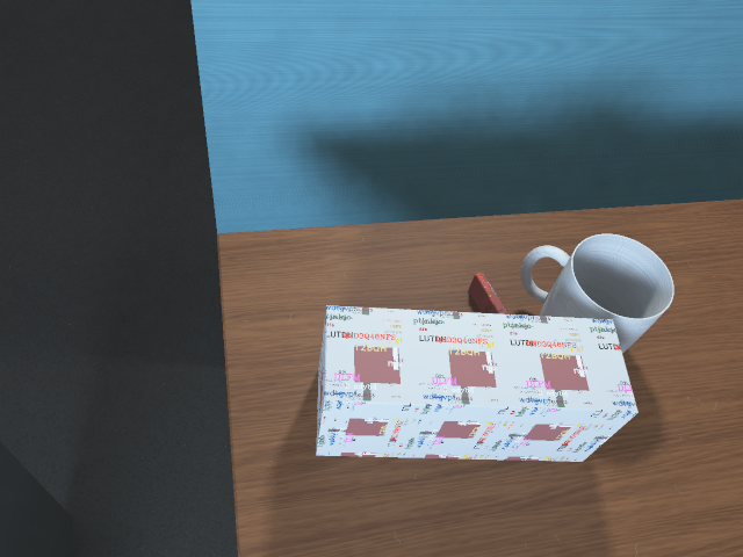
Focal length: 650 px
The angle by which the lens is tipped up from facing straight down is 36 degrees.
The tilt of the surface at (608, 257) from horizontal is 89 degrees.
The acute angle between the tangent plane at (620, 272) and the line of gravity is 1 degree.
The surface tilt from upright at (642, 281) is 1 degree.
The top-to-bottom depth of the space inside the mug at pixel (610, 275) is 0.090 m.
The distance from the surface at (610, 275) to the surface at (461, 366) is 0.213 m.
